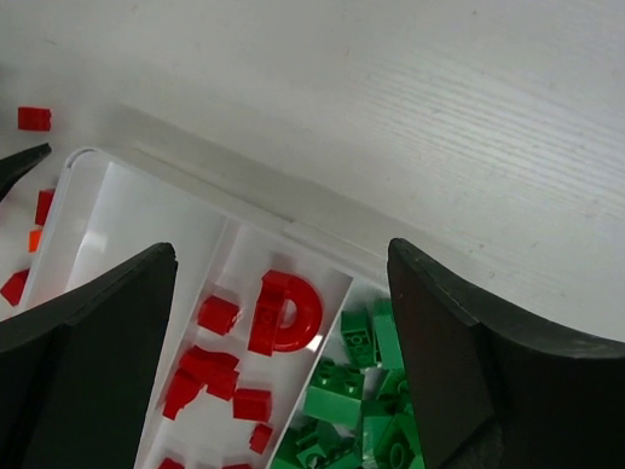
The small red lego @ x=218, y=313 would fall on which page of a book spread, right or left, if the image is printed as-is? left
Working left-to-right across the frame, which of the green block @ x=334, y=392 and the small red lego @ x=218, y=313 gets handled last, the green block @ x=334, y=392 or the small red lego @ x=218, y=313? the green block
